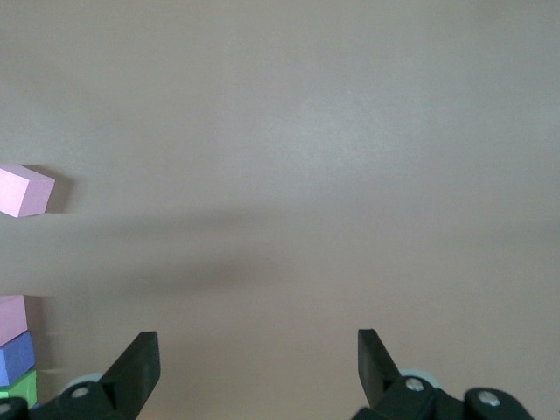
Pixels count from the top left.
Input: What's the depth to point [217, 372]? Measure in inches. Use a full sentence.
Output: The distance between the lens and point [217, 372] is 23.2 in.
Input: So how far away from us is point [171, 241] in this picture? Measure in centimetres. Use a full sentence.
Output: Point [171, 241] sits 56.2 cm from the camera.
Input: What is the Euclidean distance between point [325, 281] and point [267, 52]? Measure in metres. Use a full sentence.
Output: Measured point to point, point [325, 281] and point [267, 52] are 0.386 m apart.
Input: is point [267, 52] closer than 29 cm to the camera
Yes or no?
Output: No.
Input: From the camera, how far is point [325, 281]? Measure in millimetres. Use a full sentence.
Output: From the lens, point [325, 281] is about 577 mm away.
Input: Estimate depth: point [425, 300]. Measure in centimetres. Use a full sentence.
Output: In this image, the depth of point [425, 300] is roughly 58.7 cm.
